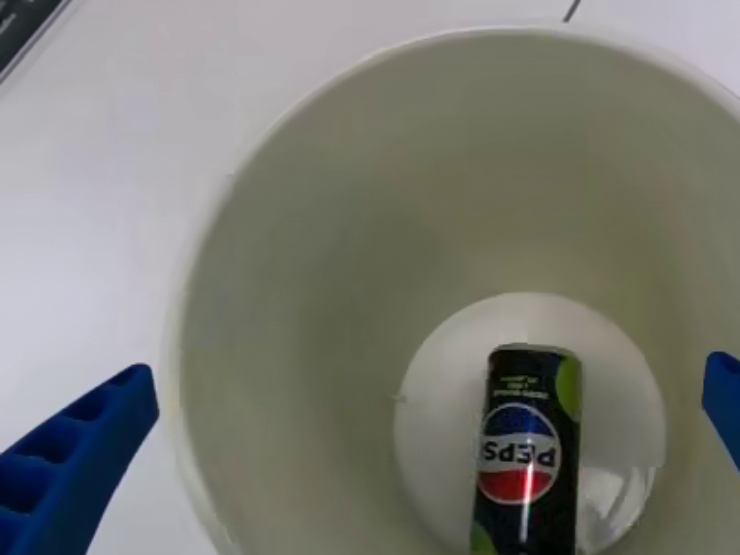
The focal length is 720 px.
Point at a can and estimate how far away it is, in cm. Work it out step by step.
Pixel: (530, 440)
Edge pixels: (479, 460), (578, 463)
Span in the image = sqrt((578 - 479)^2 + (463 - 460)^2) = 99 px
Real span ≈ 4.6 cm
Distance = focal length * real span / span in the image = 720 * 4.6 / 99 = 33.5 cm
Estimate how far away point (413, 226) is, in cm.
34.8
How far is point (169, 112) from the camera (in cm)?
56.1
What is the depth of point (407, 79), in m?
0.276
